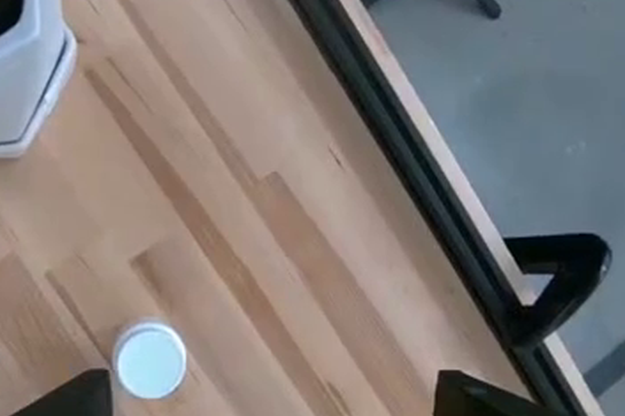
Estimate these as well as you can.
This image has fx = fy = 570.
### If I poke the bottle at (151, 358) on its right side, will it slide toward the centre of the photo?
no

### Suppose the bottle at (151, 358) gets bumped rightward in the photo. Does that move it toward the centre?
yes

